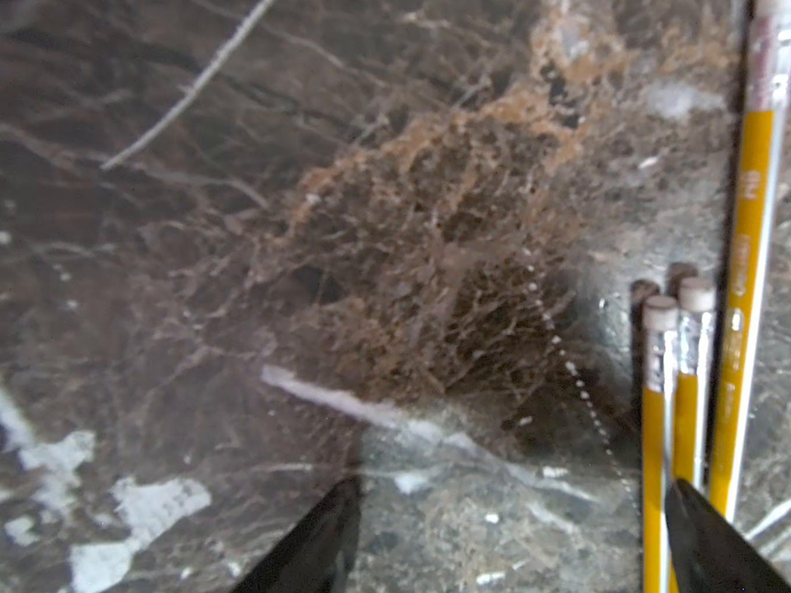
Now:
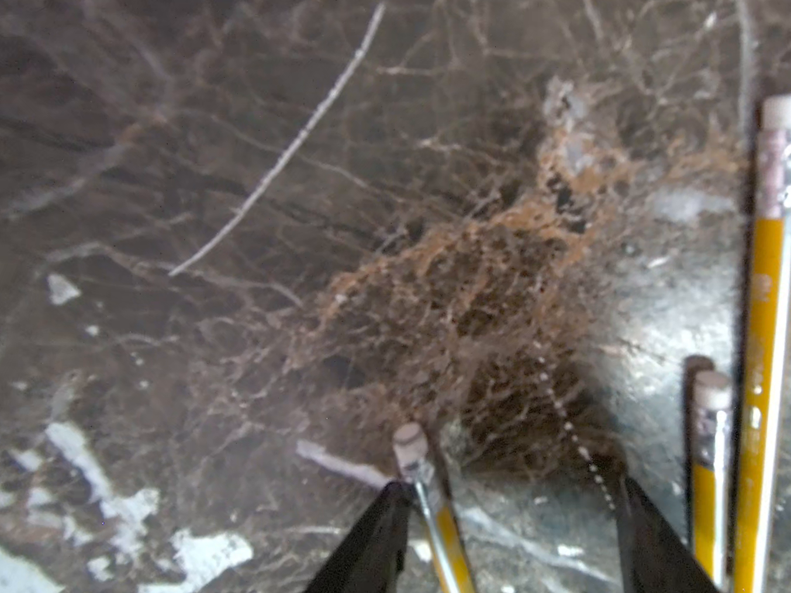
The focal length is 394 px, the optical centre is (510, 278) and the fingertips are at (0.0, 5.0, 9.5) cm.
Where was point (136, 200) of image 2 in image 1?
[56, 72]
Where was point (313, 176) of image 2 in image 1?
[280, 50]
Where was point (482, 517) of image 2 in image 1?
[466, 442]
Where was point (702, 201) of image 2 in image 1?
[693, 97]
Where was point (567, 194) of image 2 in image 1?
[561, 84]
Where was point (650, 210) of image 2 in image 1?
[644, 105]
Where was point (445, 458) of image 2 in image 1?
[428, 379]
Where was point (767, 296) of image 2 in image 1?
[755, 193]
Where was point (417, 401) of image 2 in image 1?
[398, 316]
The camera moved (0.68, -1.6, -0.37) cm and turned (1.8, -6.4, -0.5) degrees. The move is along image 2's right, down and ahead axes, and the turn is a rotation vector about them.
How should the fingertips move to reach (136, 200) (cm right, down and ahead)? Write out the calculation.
Same point in image 1: (56, 72)
Lens distortion: small
With the camera's turn undone = (56, 72) rotated by (-1.8, 6.4, 0.5) degrees = (154, 105)
Disparity in y = 105 - 200 = -95 px
Pixels from centre = 105 - 278 = -173 px
Depth = (focal length * move down - pixels from centre * move ahead) / disparity = (394 * (-1.6) - (-173) * (-0.37)) / (-95) = (-630.4 - 64.01) / (-95) = -694.41 / (-95) = 7.3 cm
Right of the camera = (x - centre x) * depth / focal length = (136 - 510) * 7.3 / 394 = -6.9 cm
Down from the camera = (y - centre y) * depth / focal length = (200 - 278) * 7.3 / 394 = -1.4 cm
From the fingertips = (right, down, depth) - fingertips = (-6.9, -1.4, 7.3) - (0.0, 5.0, 9.5) = (-6.9, -6.4, -2.2) cm
Would closing now pinch that exact spot? no
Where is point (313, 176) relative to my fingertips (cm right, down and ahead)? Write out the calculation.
Same point in image 1: (280, 50)
Lens distortion: small
With the camera's turn undone = (280, 50) rotated by (-1.8, 6.4, 0.5) degrees = (341, 76)
Disparity in y = 76 - 176 = -100 px
Pixels from centre = 76 - 278 = -202 px
Depth = (focal length * move down - pixels from centre * move ahead) / disparity = (394 * (-1.6) - (-202) * (-0.37)) / (-100) = (-630.4 - 74.74) / (-100) = -705.14 / (-100) = 7.1 cm
Right of the camera = (x - centre x) * depth / focal length = (313 - 510) * 7.1 / 394 = -3.5 cm
Down from the camera = (y - centre y) * depth / focal length = (176 - 278) * 7.1 / 394 = -1.8 cm
From the fingertips = (right, down, depth) - fingertips = (-3.5, -1.8, 7.1) - (0.0, 5.0, 9.5) = (-3.5, -6.8, -2.4) cm
Would closing now pinch that exact spot? no
